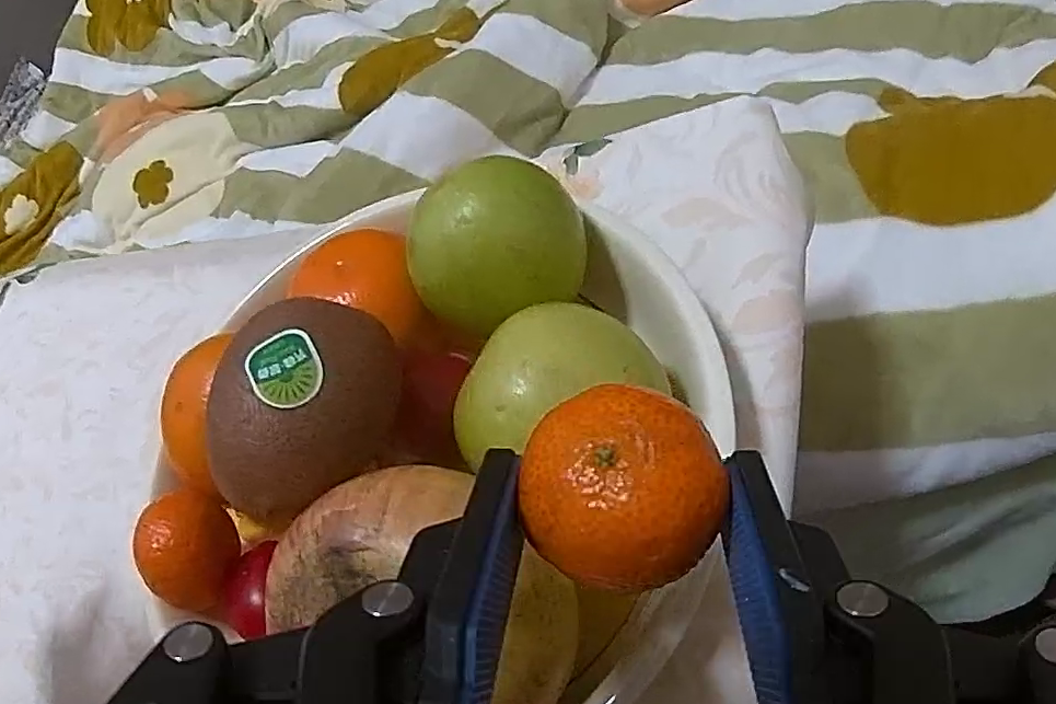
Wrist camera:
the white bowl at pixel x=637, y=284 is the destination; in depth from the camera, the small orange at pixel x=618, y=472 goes farther
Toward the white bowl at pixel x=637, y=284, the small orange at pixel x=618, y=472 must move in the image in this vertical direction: up.
